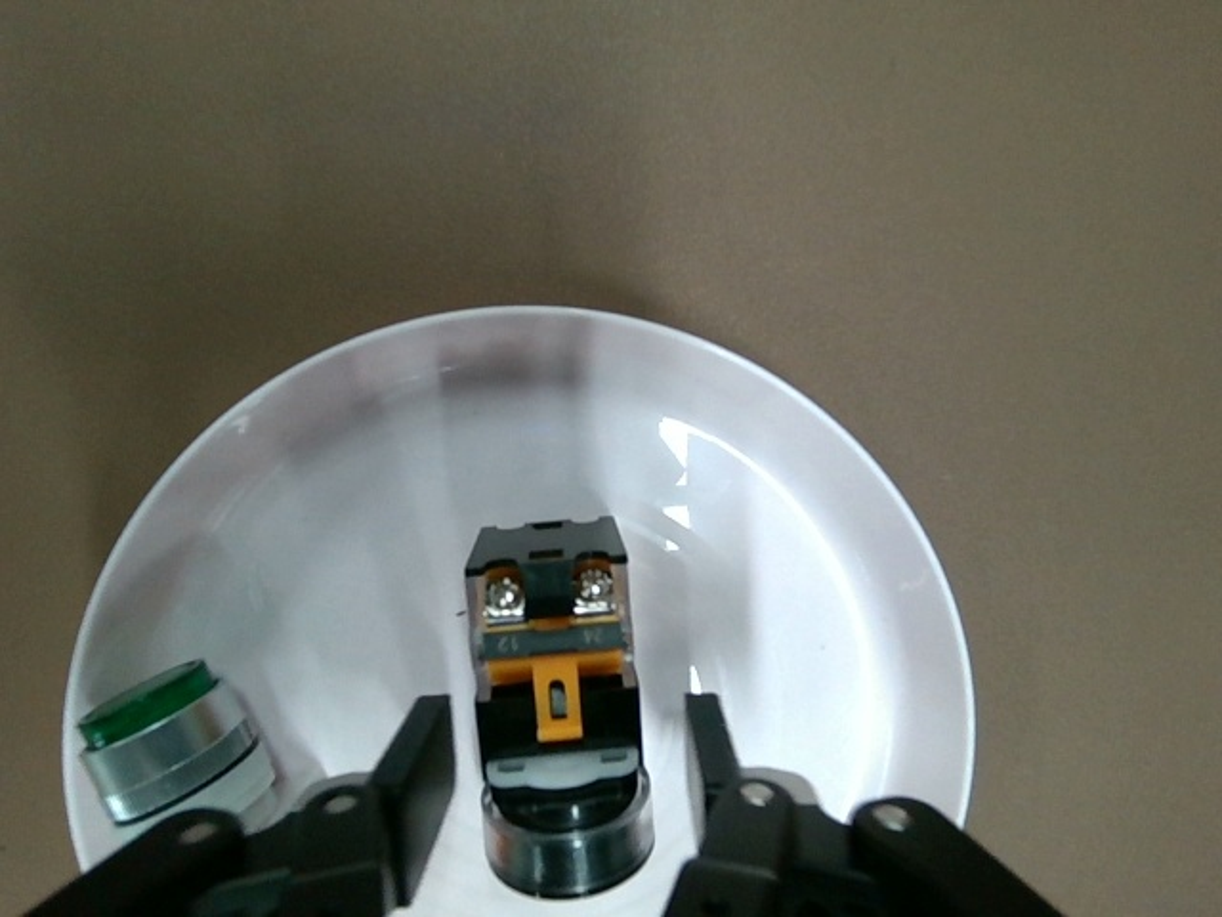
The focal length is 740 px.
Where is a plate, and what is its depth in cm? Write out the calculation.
Pixel: (294, 553)
Endpoints: (88, 610), (955, 610)
Size in pixels = 955 - 88 = 867 px
True size: about 17.0 cm
Depth = focal length * true size / size in pixels = 740 * 17.0 / 867 = 14.5 cm
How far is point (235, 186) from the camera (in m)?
0.150
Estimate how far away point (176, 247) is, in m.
0.151
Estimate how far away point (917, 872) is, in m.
0.095
